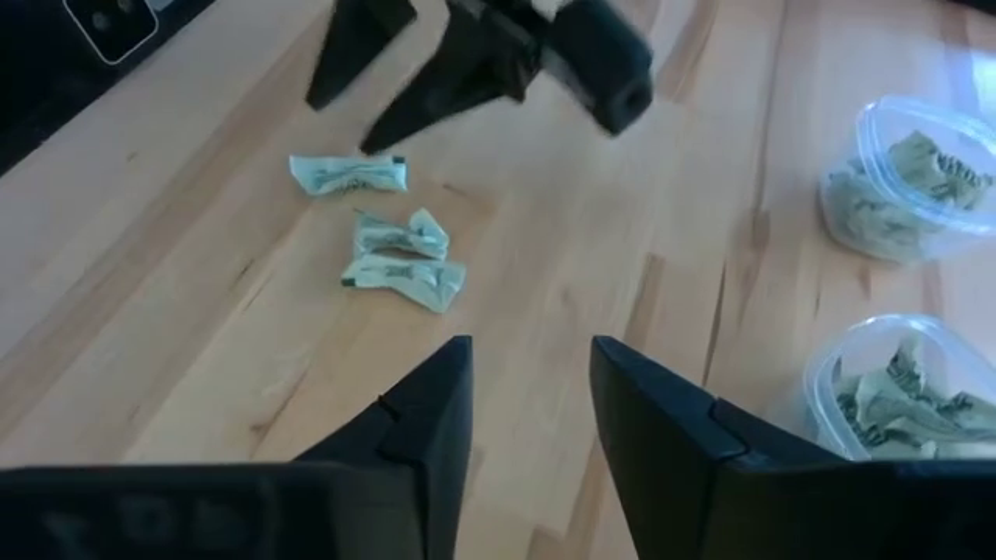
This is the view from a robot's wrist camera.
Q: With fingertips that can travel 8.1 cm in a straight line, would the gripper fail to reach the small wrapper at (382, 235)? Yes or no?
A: Yes.
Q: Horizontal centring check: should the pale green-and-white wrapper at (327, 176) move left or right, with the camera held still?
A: right
